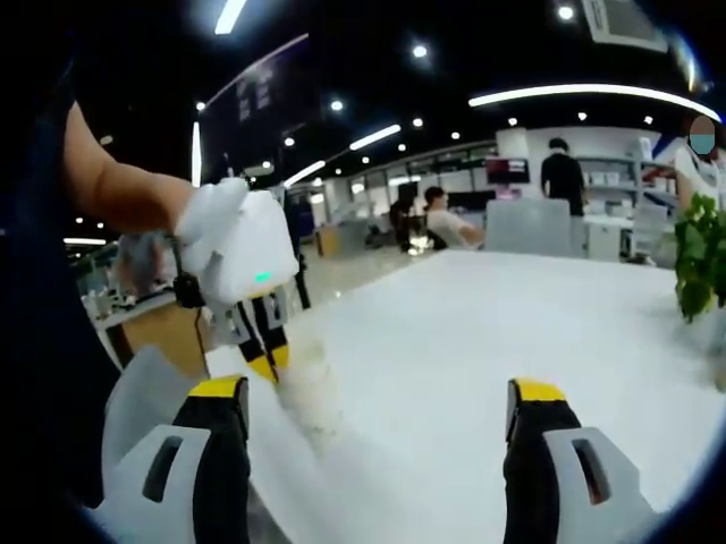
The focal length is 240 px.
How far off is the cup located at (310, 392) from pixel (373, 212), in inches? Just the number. 224
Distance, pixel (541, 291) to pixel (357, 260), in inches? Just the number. 187
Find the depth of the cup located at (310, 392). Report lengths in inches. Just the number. 9
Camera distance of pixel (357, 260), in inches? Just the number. 206
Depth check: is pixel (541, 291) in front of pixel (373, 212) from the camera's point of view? yes
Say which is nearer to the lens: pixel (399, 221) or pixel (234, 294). pixel (234, 294)
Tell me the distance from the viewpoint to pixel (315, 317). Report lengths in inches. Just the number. 26
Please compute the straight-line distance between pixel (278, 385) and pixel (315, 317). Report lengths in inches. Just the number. 17
